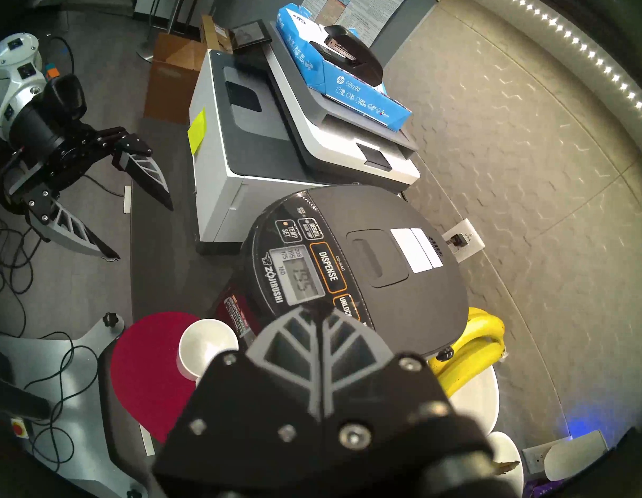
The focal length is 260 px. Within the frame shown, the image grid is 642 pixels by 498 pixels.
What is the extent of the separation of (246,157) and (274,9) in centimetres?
158.6

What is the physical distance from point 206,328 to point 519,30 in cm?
82.8

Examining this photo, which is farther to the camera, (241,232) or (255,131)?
(241,232)

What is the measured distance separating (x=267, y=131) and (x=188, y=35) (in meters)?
3.374

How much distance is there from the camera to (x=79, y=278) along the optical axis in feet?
3.384

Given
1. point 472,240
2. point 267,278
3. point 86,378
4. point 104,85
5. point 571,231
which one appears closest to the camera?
point 267,278

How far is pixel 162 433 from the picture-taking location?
0.317 metres

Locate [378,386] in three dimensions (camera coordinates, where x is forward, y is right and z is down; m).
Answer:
(0.064, 0.015, 0.035)

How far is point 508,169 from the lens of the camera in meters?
0.480

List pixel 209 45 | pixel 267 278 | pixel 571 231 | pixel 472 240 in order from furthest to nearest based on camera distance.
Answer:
pixel 209 45 → pixel 472 240 → pixel 571 231 → pixel 267 278

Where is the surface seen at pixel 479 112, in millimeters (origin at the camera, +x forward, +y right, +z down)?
(513, 353, -301)

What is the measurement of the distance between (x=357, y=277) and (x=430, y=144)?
1.798 ft

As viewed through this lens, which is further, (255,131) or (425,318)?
(255,131)

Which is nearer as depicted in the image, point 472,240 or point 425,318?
point 425,318

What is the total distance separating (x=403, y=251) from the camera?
263mm

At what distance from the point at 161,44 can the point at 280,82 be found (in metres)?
2.019

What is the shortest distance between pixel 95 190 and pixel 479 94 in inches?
71.50

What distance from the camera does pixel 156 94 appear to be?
1.484 m

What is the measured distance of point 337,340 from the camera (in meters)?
0.082

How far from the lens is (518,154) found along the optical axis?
18.13 inches

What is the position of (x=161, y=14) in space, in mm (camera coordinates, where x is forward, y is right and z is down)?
(2275, -1855, -2705)

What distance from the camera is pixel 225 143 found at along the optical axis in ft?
1.227

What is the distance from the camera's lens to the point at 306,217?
226 millimetres
